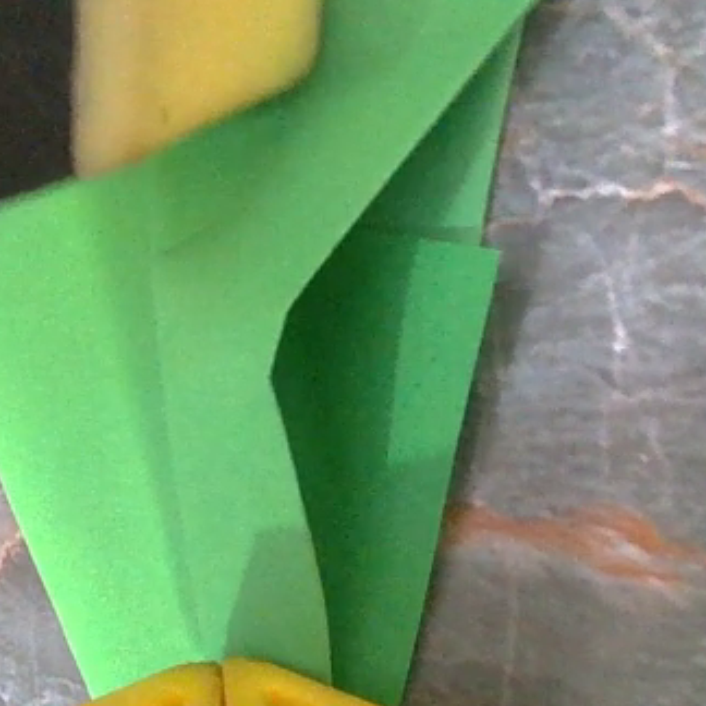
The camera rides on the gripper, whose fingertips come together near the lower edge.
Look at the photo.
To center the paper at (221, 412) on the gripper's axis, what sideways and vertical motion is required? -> left 0.1 centimeters / up 2.8 centimeters
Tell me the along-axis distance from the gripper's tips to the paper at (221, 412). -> about 1.5 centimeters
